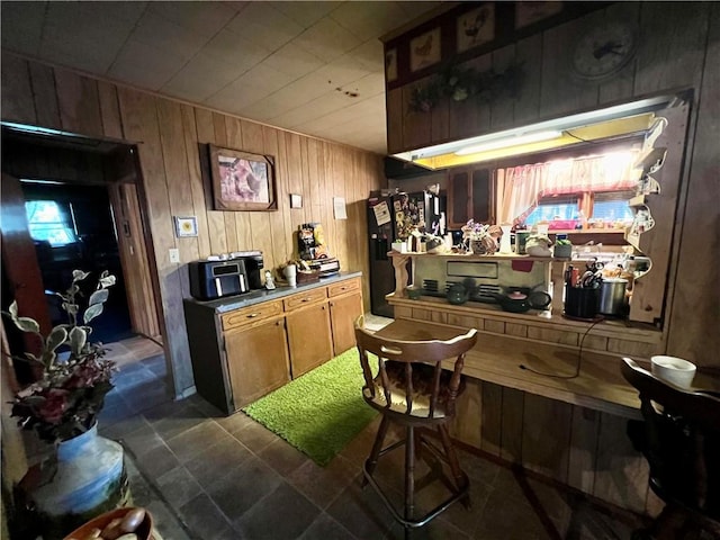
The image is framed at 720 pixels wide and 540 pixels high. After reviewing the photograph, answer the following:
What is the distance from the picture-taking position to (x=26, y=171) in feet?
9.64

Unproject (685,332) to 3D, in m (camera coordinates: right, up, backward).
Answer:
(1.38, -0.27, -1.23)

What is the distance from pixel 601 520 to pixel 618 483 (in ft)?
0.62

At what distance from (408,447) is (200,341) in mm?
1885

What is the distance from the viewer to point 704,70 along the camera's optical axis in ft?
3.51

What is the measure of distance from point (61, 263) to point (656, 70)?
6049mm

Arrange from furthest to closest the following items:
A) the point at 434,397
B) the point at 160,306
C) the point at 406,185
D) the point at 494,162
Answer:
the point at 406,185 → the point at 494,162 → the point at 160,306 → the point at 434,397

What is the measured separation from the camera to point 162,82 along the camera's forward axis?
2104mm

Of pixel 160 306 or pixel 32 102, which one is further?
pixel 160 306

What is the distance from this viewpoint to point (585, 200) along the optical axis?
3.72 metres

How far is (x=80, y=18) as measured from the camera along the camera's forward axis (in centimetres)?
144

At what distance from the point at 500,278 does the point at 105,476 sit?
2.12m

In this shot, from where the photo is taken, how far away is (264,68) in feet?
6.44

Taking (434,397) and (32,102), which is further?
(32,102)

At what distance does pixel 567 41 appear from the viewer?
1.25 metres

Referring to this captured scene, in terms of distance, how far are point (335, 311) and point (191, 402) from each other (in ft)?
4.98

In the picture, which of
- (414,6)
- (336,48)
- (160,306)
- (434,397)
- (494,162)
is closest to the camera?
(434,397)

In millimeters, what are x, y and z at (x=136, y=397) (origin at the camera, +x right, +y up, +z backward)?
(-1970, -1127, -2545)

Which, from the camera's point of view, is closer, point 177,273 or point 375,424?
point 375,424

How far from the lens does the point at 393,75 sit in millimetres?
1737

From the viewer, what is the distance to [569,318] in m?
1.50

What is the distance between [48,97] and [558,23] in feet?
9.51

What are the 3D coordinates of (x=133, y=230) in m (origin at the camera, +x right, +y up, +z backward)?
(-2.84, 0.50, -3.62)
